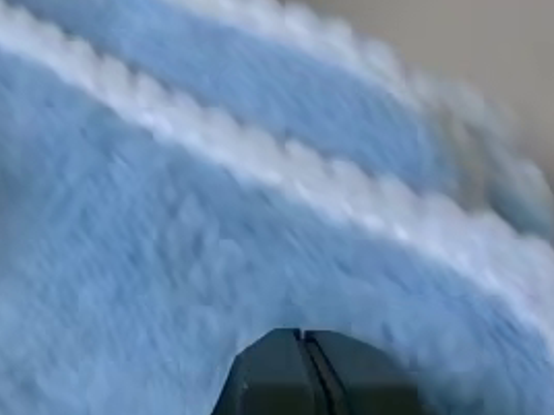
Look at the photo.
Looking at the spot at 319,23 and the spot at 550,345, what sits nearer the lens is the spot at 550,345.
From the camera, the spot at 247,91 is more distant than the spot at 340,376 by 0.05 metres.
The range from the camera to the spot at 21,56 is 0.13 metres.
Comparing the spot at 226,42 with the spot at 91,372, the object at greater depth is the spot at 226,42.
